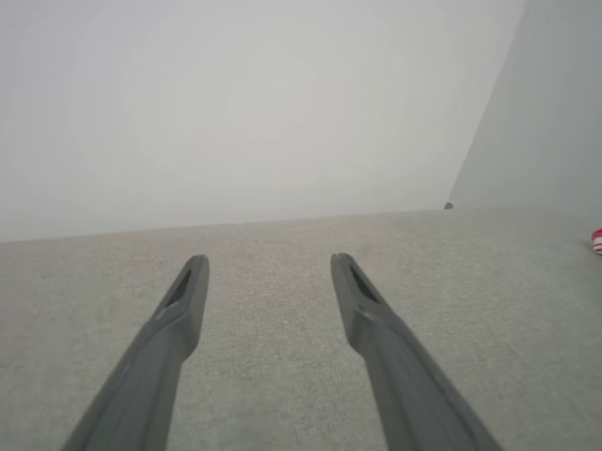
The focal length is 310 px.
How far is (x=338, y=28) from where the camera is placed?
46.6cm

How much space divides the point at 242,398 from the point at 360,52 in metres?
0.516

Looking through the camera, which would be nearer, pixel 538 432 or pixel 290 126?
pixel 538 432

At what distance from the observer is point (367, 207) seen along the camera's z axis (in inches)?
27.12

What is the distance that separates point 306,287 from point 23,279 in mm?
267

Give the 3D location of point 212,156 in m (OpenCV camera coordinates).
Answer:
(-0.146, -0.114, 0.493)

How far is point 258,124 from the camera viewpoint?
1.636 ft

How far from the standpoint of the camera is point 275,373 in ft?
0.688

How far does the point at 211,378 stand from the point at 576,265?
0.436 metres

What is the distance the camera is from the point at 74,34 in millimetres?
336

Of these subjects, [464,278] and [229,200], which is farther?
[229,200]

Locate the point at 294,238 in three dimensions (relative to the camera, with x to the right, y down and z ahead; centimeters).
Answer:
(-0.9, 1.5, 36.6)

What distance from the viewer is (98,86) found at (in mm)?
380

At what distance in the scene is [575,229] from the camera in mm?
486

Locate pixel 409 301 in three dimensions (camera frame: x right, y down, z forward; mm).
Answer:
(96, 68, 287)

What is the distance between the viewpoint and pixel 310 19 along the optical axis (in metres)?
0.443

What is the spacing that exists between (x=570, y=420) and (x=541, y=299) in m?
0.131

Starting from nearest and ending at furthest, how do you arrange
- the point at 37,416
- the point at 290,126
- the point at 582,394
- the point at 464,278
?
the point at 37,416 → the point at 582,394 → the point at 464,278 → the point at 290,126

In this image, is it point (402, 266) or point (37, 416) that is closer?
point (37, 416)

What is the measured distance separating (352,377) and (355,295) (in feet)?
0.508

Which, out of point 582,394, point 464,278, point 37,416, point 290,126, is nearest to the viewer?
point 37,416

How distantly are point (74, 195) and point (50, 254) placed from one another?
0.177m

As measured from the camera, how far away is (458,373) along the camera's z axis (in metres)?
0.231
